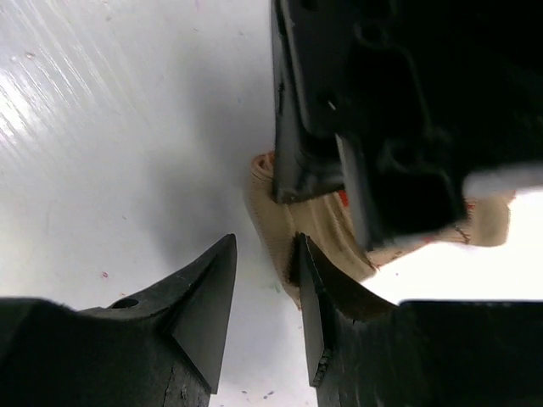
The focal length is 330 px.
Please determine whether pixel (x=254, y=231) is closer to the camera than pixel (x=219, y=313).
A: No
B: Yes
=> A
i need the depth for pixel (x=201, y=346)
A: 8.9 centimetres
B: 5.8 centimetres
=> A
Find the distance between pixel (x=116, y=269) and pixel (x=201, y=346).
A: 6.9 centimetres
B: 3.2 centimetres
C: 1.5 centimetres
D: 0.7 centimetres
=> A
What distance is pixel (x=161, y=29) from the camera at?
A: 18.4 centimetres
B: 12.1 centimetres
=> B
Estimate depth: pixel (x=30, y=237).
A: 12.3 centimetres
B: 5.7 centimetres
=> A
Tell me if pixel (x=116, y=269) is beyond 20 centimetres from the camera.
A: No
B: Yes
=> A
